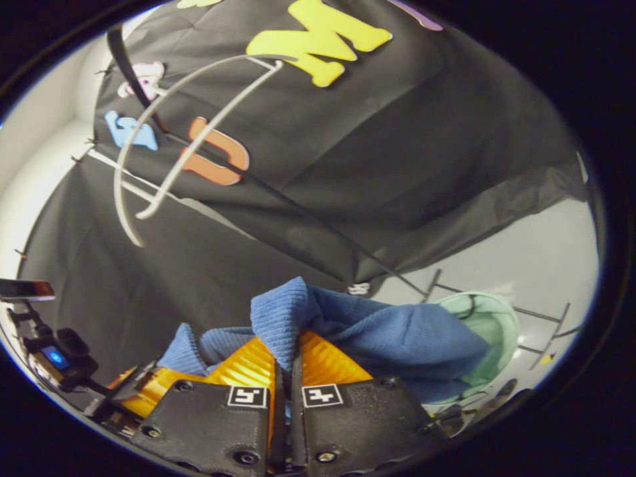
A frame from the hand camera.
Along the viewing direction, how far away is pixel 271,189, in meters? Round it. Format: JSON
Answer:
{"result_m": 0.61}
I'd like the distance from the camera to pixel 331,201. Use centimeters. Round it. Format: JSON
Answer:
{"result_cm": 92}
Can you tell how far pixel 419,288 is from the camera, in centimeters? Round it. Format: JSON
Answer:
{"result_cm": 119}
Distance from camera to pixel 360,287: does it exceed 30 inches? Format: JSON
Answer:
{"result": true}
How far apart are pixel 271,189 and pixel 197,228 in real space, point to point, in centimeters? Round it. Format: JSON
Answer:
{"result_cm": 41}
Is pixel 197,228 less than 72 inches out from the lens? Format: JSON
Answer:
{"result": true}
